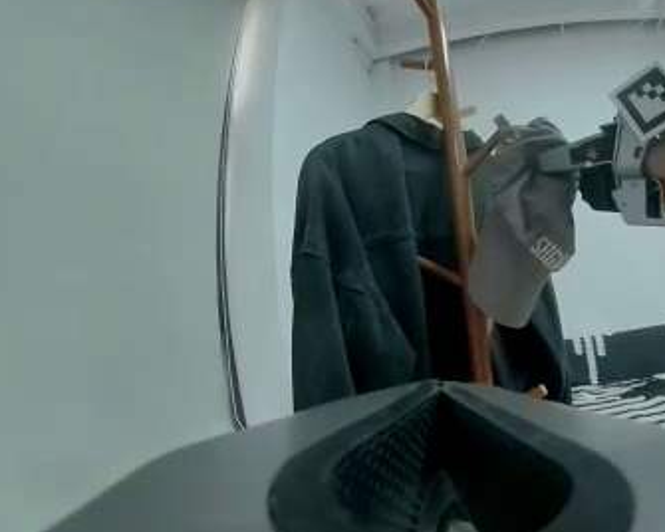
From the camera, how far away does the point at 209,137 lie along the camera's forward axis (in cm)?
123.2

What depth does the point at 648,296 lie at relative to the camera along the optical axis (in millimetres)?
1222

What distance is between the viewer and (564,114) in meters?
1.447

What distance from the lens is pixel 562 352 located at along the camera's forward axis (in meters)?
0.466

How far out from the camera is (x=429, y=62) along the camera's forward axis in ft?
1.560

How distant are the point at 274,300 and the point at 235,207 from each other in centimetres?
40.9

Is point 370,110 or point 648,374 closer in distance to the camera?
point 648,374

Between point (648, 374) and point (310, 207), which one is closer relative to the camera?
point (310, 207)

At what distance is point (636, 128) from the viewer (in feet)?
0.537

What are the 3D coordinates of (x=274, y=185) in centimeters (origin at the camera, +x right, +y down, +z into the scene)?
(-22.6, -29.9, 115.6)

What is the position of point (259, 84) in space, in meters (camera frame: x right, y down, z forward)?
(-0.357, -0.760, 1.206)

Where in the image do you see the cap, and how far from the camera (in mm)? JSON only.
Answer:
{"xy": [521, 227], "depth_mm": 290}

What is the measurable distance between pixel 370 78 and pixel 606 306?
2.464m

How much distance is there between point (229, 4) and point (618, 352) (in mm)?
2932

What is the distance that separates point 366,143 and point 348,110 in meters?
1.602

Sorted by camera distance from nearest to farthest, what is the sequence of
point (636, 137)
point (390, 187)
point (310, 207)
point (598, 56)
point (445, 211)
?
point (636, 137), point (310, 207), point (390, 187), point (445, 211), point (598, 56)

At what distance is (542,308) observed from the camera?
46.5 cm

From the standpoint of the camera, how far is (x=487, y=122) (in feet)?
5.720
